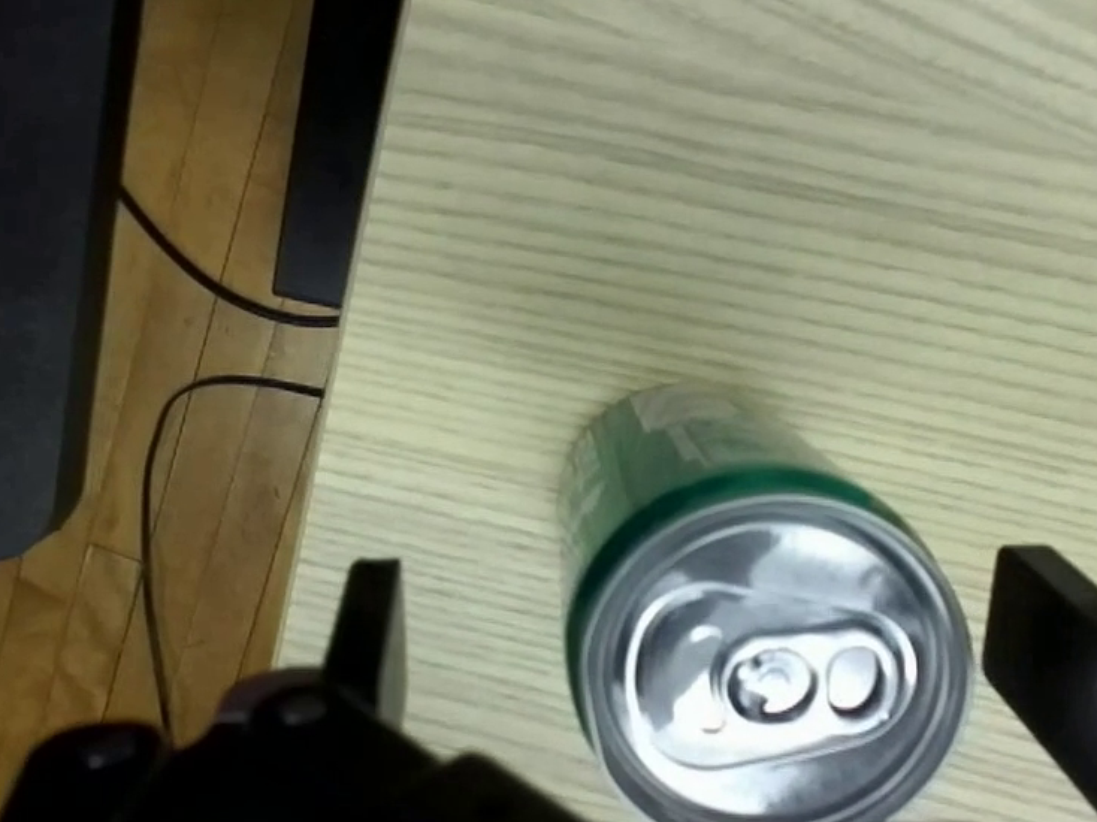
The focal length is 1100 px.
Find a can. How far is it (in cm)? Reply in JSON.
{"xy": [771, 658], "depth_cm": 15.3}
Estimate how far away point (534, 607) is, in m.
0.263
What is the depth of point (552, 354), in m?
0.249
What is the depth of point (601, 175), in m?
0.239
